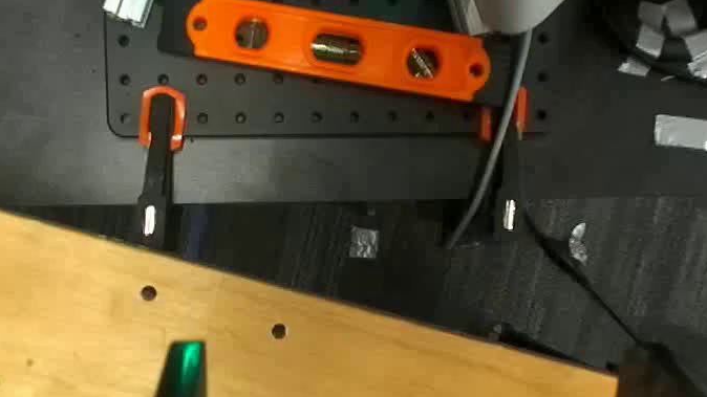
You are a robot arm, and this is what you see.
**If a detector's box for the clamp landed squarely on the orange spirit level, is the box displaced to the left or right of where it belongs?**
Right

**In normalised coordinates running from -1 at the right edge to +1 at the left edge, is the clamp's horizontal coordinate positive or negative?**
Positive

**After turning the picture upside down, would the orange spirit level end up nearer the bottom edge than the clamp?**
Yes

